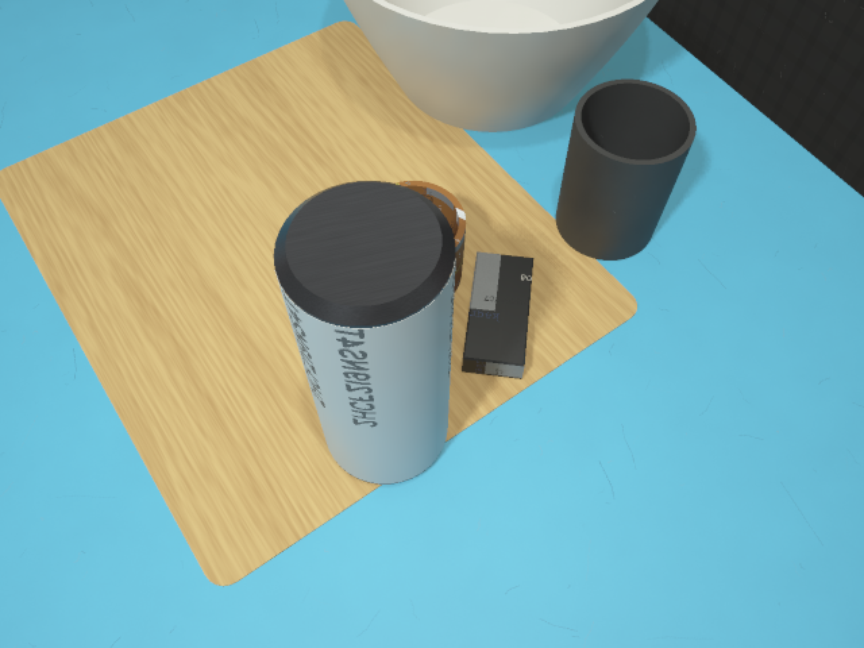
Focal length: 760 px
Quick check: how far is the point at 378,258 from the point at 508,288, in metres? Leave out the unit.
0.149
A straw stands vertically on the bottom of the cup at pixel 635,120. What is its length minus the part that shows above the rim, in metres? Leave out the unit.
0.062
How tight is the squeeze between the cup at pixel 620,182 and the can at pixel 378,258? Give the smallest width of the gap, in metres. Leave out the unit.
0.106
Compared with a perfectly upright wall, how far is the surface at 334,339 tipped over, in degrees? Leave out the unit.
0
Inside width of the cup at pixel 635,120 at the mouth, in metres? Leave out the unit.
0.047
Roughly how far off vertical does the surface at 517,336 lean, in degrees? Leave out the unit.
89
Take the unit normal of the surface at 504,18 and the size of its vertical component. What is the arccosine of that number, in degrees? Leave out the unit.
0
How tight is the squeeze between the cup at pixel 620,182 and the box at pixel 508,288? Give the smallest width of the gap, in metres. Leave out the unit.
0.027
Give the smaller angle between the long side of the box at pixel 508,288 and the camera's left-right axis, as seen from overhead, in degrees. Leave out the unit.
82
